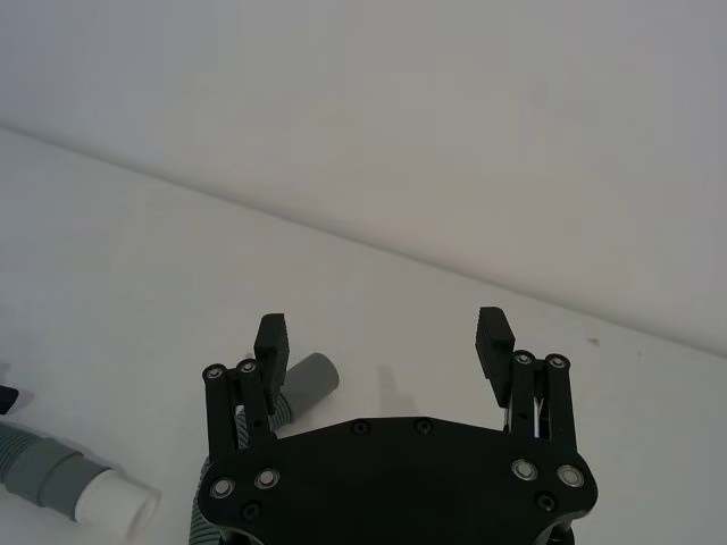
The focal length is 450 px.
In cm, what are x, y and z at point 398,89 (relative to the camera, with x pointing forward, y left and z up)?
(35.6, -2.6, 14.7)

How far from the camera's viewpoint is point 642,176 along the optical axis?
335 mm

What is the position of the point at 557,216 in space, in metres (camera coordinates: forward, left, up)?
(0.377, -0.162, 0.048)

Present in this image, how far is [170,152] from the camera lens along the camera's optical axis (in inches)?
18.23

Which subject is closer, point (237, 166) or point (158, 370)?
point (158, 370)

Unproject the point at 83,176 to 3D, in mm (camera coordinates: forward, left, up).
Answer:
(446, 285, 97)

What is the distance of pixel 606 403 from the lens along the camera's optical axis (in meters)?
0.336

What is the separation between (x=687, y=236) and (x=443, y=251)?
0.653 feet

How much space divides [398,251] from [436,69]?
177mm

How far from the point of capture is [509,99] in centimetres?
33.3

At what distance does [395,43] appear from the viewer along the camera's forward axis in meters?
0.335

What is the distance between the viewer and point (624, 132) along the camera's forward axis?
1.052 feet

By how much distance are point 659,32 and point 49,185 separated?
1.697 feet

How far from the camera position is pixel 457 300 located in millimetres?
396

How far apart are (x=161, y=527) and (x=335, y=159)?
0.312 metres

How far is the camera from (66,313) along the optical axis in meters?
0.324

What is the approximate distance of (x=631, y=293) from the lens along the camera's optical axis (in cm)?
39.7

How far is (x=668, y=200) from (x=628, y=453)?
0.626ft

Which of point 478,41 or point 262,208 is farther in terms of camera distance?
point 262,208

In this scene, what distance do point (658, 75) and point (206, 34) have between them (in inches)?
13.86

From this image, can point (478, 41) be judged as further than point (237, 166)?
No
